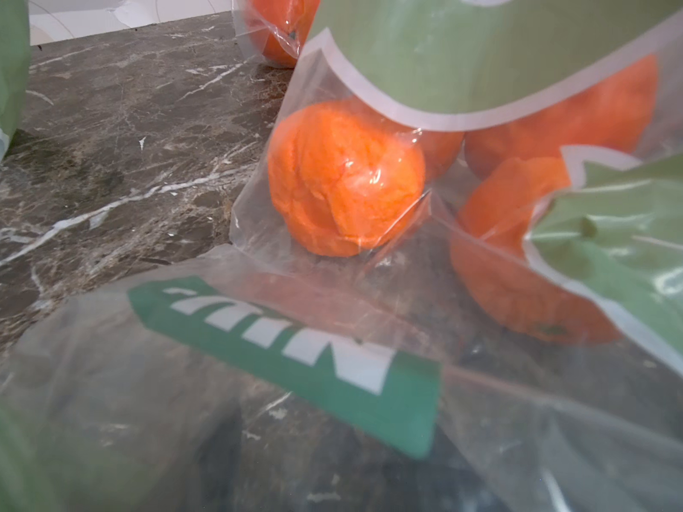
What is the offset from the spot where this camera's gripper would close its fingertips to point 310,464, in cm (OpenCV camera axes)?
(-0.3, 1.5, 0.0)

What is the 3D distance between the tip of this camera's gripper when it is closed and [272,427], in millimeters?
19

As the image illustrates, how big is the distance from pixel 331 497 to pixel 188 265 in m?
0.110

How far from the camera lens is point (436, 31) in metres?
0.094

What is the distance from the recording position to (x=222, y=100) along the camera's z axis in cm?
25.1

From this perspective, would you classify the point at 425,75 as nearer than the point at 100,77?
Yes

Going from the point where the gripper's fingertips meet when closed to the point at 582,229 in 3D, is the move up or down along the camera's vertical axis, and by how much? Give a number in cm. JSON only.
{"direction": "up", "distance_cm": 5.6}

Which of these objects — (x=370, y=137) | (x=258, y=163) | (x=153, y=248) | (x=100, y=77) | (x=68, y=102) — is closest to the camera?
(x=370, y=137)

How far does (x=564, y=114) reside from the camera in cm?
9.2

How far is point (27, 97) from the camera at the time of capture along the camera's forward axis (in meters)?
0.222

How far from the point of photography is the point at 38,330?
0.109 metres

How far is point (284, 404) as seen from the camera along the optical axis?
4.13 inches

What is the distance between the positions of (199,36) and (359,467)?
0.461 metres

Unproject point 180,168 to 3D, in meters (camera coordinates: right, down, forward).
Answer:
(-0.109, -0.055, 0.185)

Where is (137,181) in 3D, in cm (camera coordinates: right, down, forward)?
(-13.0, -4.4, 17.2)

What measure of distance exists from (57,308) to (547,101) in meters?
0.199

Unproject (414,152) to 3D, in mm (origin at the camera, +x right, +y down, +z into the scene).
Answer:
(28, -38, 116)

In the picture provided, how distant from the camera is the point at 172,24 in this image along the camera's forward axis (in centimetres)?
38.1

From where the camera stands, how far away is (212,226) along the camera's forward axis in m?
0.156

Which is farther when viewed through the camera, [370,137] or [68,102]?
[68,102]

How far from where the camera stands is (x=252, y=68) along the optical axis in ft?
0.997

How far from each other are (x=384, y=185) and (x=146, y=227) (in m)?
0.130

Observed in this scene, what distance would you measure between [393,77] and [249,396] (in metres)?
0.121

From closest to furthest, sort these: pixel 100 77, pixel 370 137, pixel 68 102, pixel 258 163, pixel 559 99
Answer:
pixel 559 99, pixel 370 137, pixel 258 163, pixel 68 102, pixel 100 77

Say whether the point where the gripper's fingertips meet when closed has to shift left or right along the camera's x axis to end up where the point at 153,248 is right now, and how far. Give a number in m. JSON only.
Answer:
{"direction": "left", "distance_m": 0.090}

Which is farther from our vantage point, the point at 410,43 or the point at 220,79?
the point at 220,79

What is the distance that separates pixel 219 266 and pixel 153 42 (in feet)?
1.161
